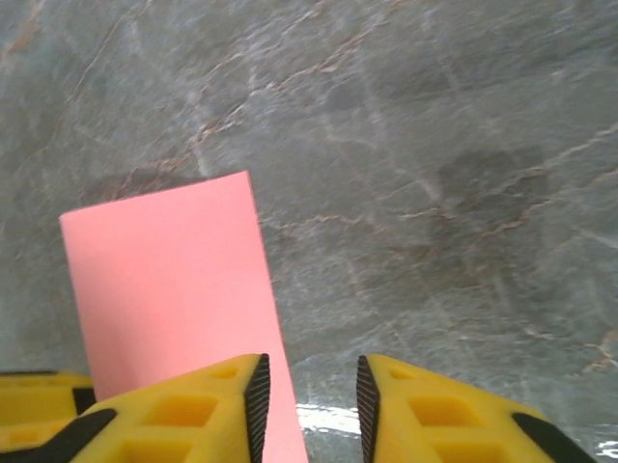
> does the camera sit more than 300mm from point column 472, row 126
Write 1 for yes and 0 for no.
0
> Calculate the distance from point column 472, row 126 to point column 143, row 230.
129mm
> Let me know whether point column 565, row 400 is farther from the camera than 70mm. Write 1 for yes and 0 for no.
1
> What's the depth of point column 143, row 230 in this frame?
156mm
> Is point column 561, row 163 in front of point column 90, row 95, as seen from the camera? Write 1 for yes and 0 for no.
1
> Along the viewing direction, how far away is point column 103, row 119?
167mm
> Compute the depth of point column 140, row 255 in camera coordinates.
156mm
